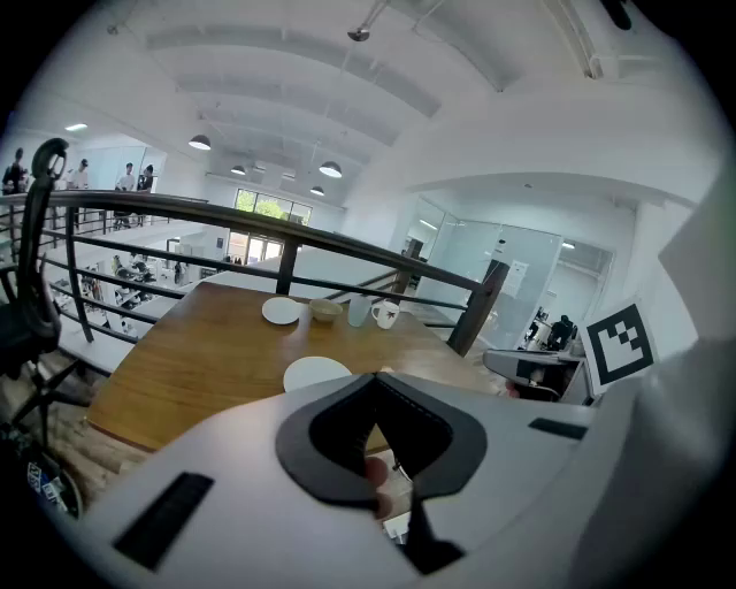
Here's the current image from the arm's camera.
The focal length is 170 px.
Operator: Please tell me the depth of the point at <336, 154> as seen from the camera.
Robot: 3.49m.
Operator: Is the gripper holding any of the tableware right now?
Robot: No, the gripper isn't holding any of the tableware.
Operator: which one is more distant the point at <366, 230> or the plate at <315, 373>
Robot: The point at <366, 230>.
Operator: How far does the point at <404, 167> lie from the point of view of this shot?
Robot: 2.77m.
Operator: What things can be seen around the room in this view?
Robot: There is a wooden table with plates, a bowl, a cup and a mug, along with a dark railing, an office chair, hanging lamps, glass walls and a few people.
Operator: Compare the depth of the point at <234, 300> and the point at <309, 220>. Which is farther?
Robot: The point at <309, 220>.
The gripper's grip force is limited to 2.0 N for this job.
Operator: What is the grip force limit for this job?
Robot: 2.0 N
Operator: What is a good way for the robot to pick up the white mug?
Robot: Grip it gently and keep it upright.
